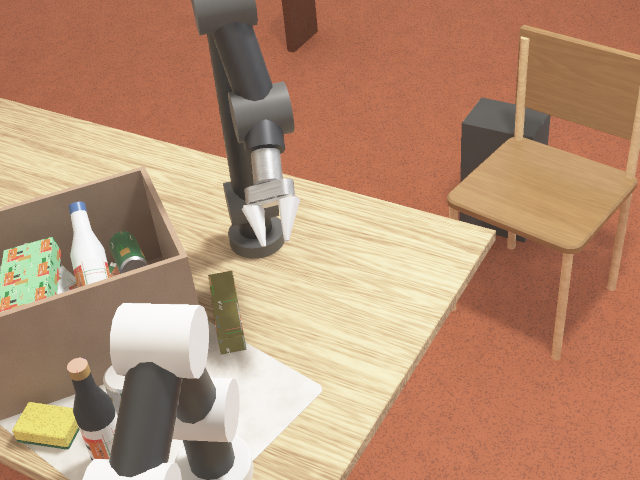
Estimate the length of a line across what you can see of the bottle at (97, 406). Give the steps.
Actual size: about 5.8 cm
Opposite edges: (74, 415), (111, 401)
Size in the image = sqrt((111 - 74)^2 + (415 - 401)^2) = 40 px
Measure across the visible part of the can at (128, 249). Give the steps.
Actual size: about 5.2 cm
Opposite edges: (113, 256), (139, 246)
Size in the image = sqrt((139 - 113)^2 + (256 - 246)^2) = 28 px
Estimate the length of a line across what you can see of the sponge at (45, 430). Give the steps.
Actual size: about 6.7 cm
Opposite edges: (43, 445), (49, 405)
Size in the image = sqrt((49 - 43)^2 + (445 - 405)^2) = 40 px
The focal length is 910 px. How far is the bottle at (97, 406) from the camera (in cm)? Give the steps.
Depth = focal length * actual size / size in the image = 910 * 5.8 / 40 = 131.9 cm
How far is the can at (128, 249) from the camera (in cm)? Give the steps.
Depth = focal length * actual size / size in the image = 910 * 5.2 / 28 = 169.0 cm
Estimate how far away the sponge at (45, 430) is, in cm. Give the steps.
Depth = focal length * actual size / size in the image = 910 * 6.7 / 40 = 152.4 cm
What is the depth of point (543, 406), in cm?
268.2
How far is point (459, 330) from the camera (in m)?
2.95
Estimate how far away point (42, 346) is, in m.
1.51
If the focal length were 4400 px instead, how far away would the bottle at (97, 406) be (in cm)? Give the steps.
Depth = focal length * actual size / size in the image = 4400 * 5.8 / 40 = 638.0 cm
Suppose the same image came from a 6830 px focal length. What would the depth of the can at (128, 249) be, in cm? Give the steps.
Depth = focal length * actual size / size in the image = 6830 * 5.2 / 28 = 1268.4 cm
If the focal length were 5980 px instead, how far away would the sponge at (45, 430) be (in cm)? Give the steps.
Depth = focal length * actual size / size in the image = 5980 * 6.7 / 40 = 1001.6 cm
